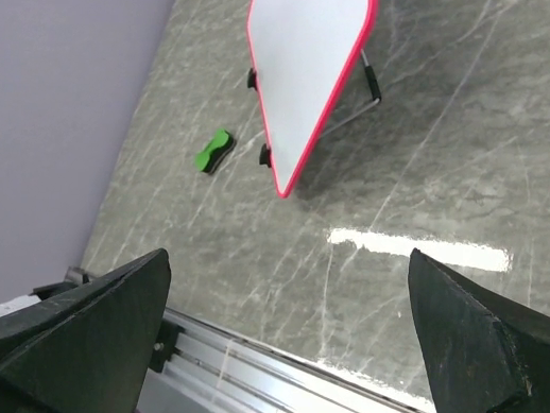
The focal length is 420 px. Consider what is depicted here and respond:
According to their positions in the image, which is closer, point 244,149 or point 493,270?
point 493,270

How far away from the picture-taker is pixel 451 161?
1.381 ft

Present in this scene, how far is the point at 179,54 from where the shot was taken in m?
0.868

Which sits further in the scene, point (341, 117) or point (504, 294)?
point (341, 117)

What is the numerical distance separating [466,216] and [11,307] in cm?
53.4

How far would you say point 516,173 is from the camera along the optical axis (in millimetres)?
376

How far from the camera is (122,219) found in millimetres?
810

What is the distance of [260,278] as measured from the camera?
1.769 feet

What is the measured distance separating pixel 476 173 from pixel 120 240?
0.629 m

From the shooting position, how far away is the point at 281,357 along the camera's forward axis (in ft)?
1.577

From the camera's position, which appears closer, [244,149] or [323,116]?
[323,116]

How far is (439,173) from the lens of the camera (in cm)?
42.6

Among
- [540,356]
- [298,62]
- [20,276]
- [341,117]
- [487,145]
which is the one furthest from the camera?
[20,276]

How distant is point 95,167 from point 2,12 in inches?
12.22

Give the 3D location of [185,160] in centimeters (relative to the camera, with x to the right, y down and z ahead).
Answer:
(-15.4, -7.9, 73.3)

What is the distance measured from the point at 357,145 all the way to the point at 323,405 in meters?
0.295

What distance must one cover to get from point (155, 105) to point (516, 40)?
0.668 metres

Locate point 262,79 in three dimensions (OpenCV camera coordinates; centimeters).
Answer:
(-1.7, -18.0, 59.1)

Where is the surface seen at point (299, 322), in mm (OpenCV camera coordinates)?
(29, 134, 481)

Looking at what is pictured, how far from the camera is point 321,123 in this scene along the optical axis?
39.5 cm

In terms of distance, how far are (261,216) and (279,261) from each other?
0.250 feet

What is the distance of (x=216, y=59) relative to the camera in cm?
77.3

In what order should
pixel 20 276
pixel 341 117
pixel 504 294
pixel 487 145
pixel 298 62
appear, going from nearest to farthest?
pixel 504 294
pixel 487 145
pixel 298 62
pixel 341 117
pixel 20 276
